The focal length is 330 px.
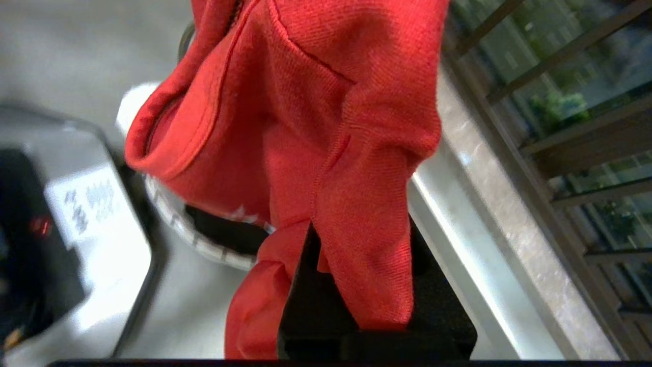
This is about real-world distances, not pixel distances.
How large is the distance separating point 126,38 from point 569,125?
98.2cm

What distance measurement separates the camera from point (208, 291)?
0.731m

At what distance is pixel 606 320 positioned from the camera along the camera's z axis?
63.9cm

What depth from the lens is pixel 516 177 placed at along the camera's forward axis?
2.244ft

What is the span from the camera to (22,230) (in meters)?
0.485

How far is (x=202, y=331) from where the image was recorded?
2.301ft

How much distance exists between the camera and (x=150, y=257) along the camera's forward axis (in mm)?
524

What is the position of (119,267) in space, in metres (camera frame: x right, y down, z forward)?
(-0.321, 0.130, 0.506)

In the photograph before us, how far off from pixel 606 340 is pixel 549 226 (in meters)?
0.227

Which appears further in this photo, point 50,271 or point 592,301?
point 592,301

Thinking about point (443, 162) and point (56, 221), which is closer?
point (56, 221)

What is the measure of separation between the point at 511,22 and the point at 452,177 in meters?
0.321

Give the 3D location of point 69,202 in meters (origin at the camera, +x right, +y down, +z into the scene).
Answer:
(-0.399, 0.029, 0.505)

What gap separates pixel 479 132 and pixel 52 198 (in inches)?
30.61

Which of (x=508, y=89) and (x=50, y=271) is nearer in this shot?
(x=50, y=271)

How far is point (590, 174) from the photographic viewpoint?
0.623 meters

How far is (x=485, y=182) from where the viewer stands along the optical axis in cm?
66.7

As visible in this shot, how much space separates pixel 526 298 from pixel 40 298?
0.894 meters

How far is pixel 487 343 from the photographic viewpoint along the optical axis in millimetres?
863

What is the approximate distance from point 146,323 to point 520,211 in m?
0.802

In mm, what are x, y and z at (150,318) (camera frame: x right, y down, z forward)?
(-375, 285, 690)
